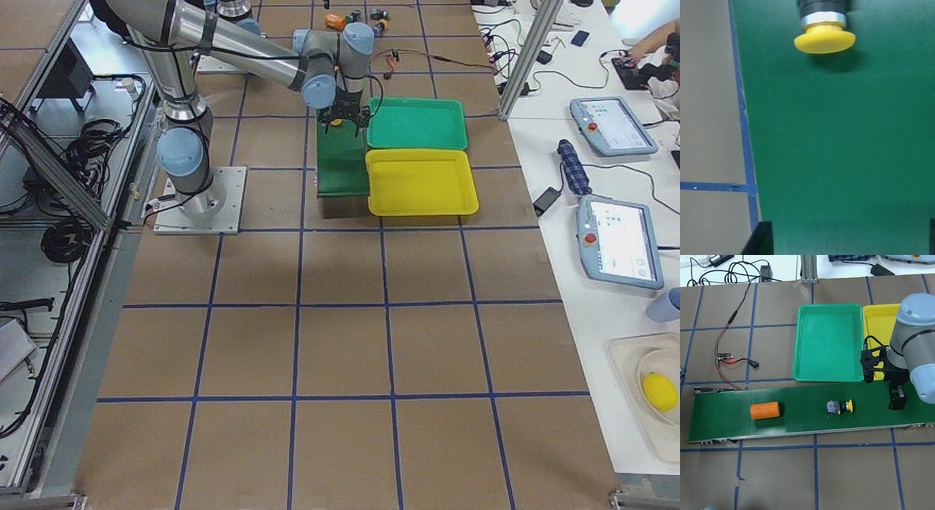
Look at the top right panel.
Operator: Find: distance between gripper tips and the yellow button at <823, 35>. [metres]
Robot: 0.118
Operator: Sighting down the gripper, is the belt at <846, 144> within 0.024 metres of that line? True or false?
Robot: false
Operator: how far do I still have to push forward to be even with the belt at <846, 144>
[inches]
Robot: 1.3
